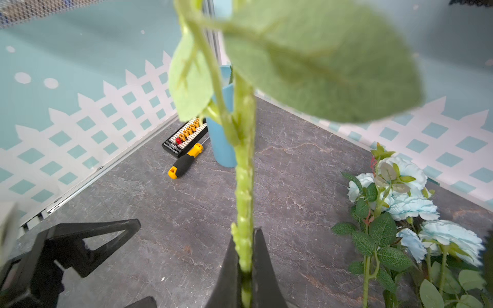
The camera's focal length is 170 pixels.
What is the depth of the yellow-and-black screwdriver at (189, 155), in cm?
40.8
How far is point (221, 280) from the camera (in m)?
0.07
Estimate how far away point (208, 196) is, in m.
0.41
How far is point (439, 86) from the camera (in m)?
0.34
